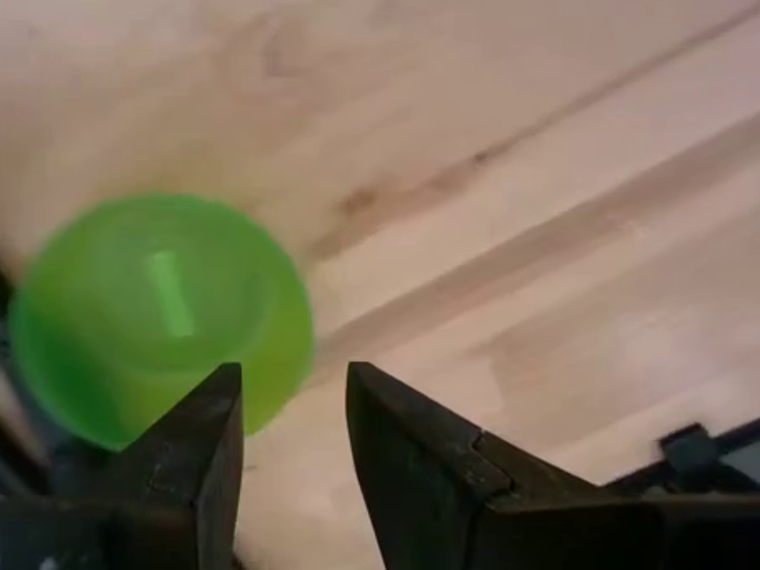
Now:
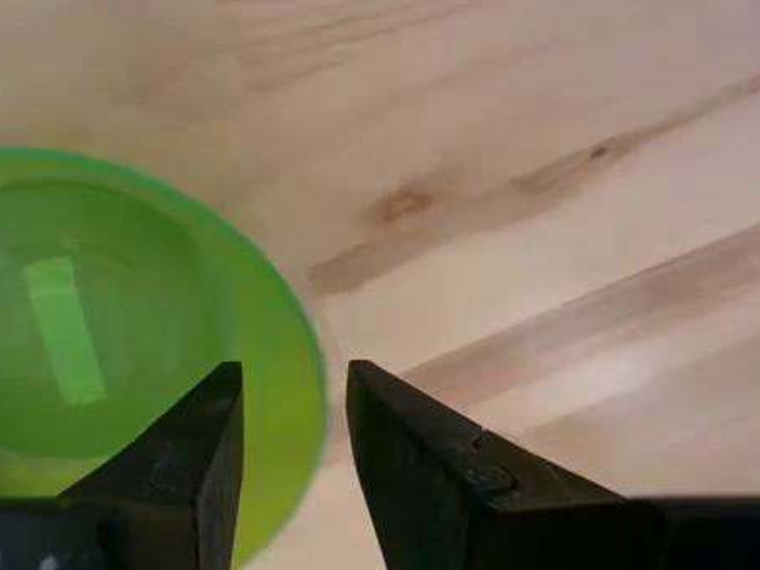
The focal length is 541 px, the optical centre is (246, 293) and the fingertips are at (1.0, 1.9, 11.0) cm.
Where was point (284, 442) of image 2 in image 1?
[280, 361]
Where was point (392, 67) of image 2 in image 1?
[339, 126]
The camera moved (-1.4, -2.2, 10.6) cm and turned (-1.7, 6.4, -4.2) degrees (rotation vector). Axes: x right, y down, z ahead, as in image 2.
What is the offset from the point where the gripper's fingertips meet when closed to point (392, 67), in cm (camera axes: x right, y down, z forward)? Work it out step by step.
Match in image 1: (339, 126)
Lens distortion: small
Corrected for the turn = (339, 126) rotated by (1.7, -6.4, 4.2) degrees = (291, 116)
Shift in x = 291 - 392 = -101 px
Pixels from centre = 291 - 246 = 45 px
Depth = (focal length * move right - pixels from centre * move ahead) / shift = (541 * (-1.4) - 45 * 10.6) / (-101) = (-757.4 - 477) / (-101) = -1234.4 / (-101) = 12.2 cm
Right of the camera = (x - centre x) * depth / focal length = (392 - 246) * 12.2 / 541 = 3.3 cm
Down from the camera = (y - centre y) * depth / focal length = (67 - 293) * 12.2 / 541 = -5.1 cm
From the fingertips = (right, down, depth) - fingertips = (3.3, -5.1, 12.2) - (1.0, 1.9, 11.0) = (2.3, -7.0, 1.2) cm
Between the fingers? no
